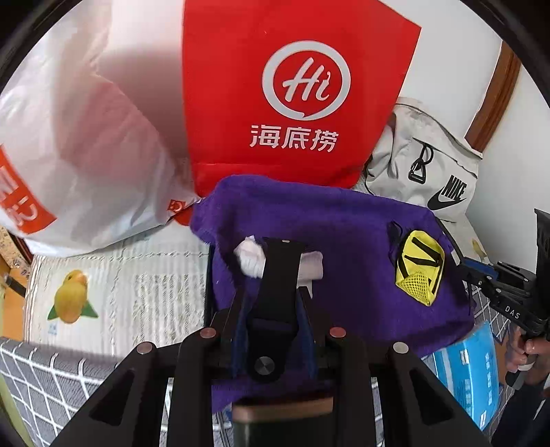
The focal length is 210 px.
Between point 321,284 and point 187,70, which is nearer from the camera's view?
point 187,70

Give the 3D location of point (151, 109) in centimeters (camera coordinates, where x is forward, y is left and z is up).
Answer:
(22.5, 17.4, 18.7)

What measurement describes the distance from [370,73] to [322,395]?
0.897ft

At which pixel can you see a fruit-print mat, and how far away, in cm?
(103, 292), 16.4 cm

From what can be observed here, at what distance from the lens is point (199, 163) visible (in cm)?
21.6

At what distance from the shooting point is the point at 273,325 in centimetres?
10.0

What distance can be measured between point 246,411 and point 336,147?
0.26 metres

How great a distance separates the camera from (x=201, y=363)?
0.06 metres

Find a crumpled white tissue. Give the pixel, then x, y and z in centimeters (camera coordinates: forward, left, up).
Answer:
(251, 258), at (19.2, 1.8, -1.8)

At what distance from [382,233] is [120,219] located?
1.023ft

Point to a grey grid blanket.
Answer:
(41, 371)

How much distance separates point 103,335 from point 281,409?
17.5cm

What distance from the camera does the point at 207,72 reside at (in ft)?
0.43

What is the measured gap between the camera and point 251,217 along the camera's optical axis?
0.778ft

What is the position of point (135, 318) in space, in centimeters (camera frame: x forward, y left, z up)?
(16.1, 12.9, -7.6)

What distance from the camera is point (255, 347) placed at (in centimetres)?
9.7

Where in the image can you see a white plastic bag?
(86, 138)

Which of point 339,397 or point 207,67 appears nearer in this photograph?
point 339,397

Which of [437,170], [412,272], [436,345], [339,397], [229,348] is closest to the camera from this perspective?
[339,397]

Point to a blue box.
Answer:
(471,371)

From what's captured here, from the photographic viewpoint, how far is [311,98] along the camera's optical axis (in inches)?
6.56

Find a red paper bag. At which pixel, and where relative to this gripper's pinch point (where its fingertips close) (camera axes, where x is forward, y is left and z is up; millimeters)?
(292, 96), offset (33, -20, 167)

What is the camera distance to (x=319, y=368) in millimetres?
65
